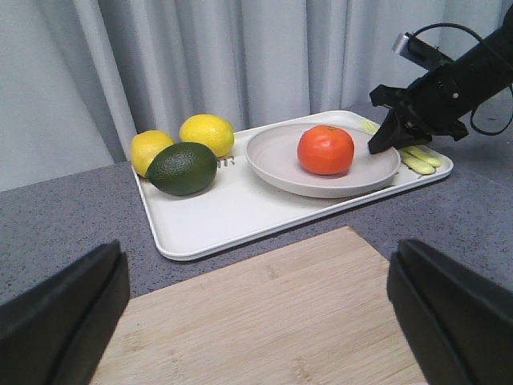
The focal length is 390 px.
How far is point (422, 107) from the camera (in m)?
0.47
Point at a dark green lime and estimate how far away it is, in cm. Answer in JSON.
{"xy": [184, 168], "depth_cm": 46.1}
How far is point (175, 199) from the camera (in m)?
0.49
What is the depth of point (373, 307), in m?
0.30
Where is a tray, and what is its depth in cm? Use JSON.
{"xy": [241, 208], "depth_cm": 46.0}
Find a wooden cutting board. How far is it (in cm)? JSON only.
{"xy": [300, 313], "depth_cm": 30.5}
